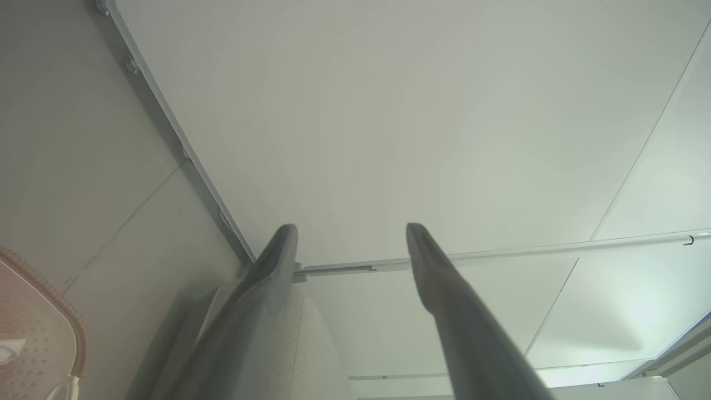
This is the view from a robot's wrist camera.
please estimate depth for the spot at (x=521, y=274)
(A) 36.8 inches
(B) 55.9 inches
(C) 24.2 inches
A
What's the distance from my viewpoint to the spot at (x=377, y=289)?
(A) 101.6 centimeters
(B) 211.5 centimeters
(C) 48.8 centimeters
A
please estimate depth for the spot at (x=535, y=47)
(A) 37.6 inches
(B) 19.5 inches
B
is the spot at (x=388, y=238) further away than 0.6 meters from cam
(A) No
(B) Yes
B
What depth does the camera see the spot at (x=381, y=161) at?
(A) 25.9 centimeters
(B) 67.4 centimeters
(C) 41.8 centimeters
B
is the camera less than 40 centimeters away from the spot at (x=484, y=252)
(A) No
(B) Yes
A
